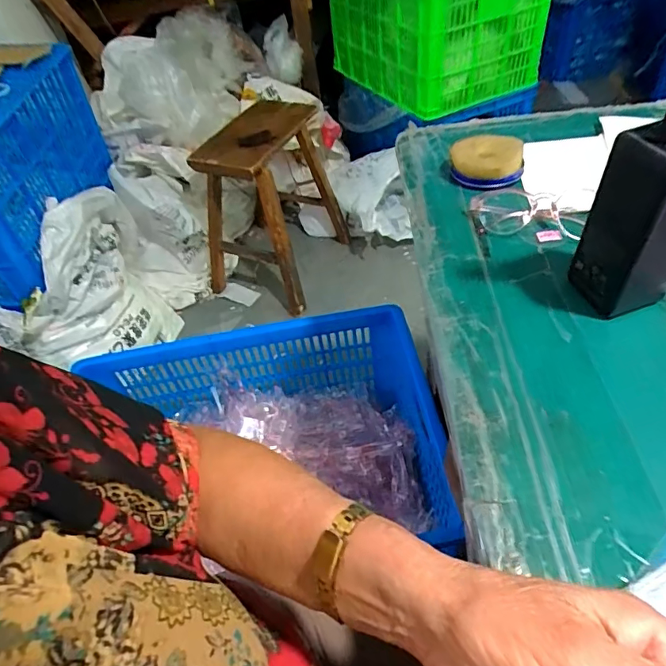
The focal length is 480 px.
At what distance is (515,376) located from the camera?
0.34m

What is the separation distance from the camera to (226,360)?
96.0 centimetres

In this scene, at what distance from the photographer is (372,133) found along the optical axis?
1.71 m

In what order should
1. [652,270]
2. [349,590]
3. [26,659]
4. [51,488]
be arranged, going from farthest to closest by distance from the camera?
[652,270], [349,590], [51,488], [26,659]

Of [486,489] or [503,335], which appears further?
[503,335]

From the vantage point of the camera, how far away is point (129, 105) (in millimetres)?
1556

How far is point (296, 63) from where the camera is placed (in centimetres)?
174.7

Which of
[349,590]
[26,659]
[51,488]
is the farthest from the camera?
[349,590]

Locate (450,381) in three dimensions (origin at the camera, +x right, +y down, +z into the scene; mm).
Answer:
(86, 35, 349)

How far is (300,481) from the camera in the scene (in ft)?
0.96

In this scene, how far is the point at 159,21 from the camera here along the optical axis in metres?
1.43

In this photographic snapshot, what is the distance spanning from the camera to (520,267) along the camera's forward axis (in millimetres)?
414

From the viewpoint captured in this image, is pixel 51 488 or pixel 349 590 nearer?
pixel 51 488

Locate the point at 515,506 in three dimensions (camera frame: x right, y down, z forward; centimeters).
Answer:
(10.7, 10.1, 28.1)

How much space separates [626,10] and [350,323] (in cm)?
228.1

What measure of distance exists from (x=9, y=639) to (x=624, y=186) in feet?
1.32

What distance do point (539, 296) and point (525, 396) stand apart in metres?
0.10

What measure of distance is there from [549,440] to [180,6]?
5.145 ft

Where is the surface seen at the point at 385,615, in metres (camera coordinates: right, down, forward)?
(0.025, 0.133, 0.227)

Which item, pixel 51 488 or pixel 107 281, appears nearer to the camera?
pixel 51 488

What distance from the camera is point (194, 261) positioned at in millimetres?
1490

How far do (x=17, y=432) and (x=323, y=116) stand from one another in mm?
1565

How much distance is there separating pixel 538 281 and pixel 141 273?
4.162 ft
